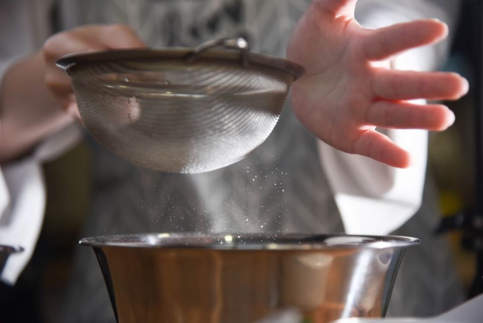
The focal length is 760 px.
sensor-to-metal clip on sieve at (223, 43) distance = 51.9 cm.
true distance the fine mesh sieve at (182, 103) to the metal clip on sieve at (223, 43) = 13.4 cm.
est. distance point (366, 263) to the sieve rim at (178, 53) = 19.8 cm.
